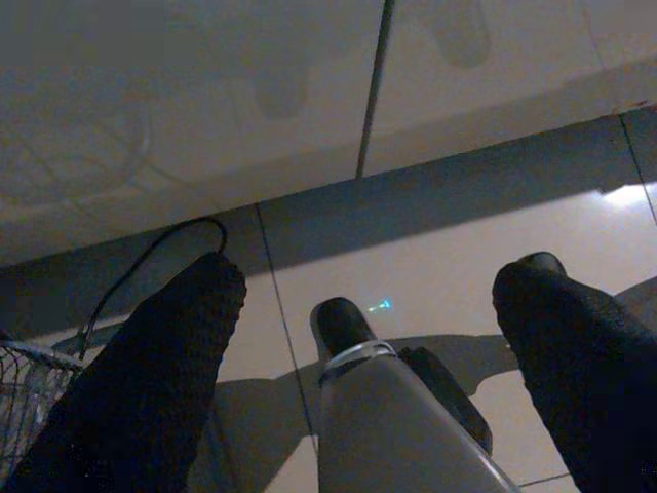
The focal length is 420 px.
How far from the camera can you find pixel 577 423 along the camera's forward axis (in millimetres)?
70

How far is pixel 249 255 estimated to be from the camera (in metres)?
0.618

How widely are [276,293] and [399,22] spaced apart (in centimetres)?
44.2

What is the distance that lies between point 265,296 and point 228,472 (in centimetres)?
25.6

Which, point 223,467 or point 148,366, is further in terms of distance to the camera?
point 223,467

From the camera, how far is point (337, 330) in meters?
0.576

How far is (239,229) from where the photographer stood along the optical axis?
617 millimetres

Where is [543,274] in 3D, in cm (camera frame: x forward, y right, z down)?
(9.0, 4.7, 0.5)

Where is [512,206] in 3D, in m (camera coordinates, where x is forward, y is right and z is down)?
(0.615, 0.274, -0.069)

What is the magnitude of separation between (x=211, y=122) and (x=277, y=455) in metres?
0.487

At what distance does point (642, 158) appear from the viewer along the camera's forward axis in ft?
2.015

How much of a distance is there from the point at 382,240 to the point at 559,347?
54.2cm

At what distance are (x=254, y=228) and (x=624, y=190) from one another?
0.554m

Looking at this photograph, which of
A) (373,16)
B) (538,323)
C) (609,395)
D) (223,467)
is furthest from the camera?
(223,467)

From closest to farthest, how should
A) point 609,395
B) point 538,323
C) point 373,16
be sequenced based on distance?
1. point 609,395
2. point 538,323
3. point 373,16

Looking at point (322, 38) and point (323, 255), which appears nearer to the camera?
point (322, 38)

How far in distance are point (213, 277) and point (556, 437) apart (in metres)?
0.075

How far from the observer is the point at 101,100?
0.236 metres

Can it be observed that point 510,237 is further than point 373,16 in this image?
Yes

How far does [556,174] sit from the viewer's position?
24.27 inches

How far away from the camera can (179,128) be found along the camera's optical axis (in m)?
0.296

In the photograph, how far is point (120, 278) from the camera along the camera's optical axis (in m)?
0.612

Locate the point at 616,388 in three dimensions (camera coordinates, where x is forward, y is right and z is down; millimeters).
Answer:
(62, 43, 20)
